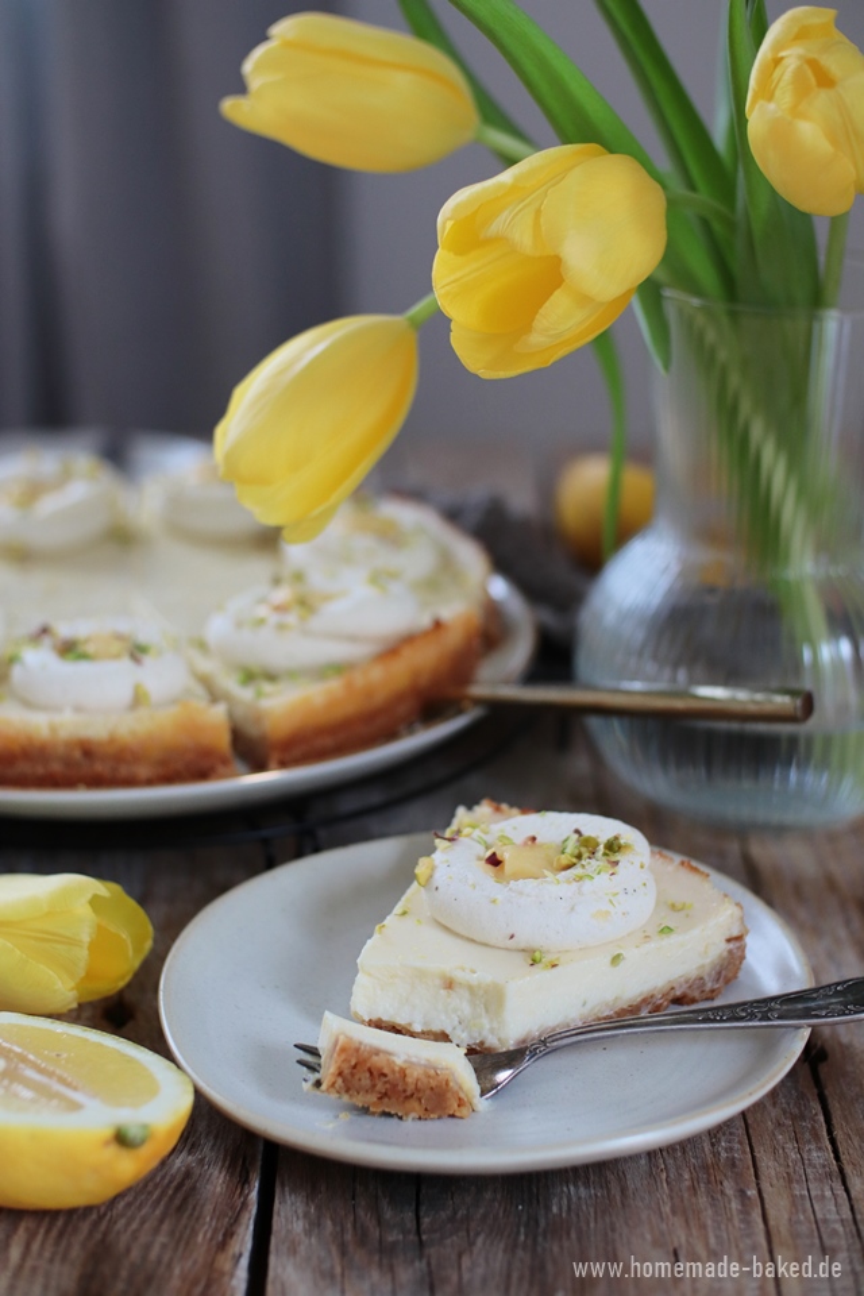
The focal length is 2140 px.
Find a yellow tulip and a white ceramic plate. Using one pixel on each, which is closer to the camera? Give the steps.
Yellow tulip: pixel (355, 95), depth ≈ 62.0 cm
White ceramic plate: pixel (527, 1125), depth ≈ 54.3 cm
Comparison: 54.3 < 62.0
Answer: white ceramic plate
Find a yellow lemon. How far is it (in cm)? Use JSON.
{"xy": [593, 505], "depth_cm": 96.5}
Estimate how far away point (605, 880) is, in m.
0.576
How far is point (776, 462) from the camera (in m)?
0.677
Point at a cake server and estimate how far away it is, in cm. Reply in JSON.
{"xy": [654, 701], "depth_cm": 69.1}
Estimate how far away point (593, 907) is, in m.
0.570
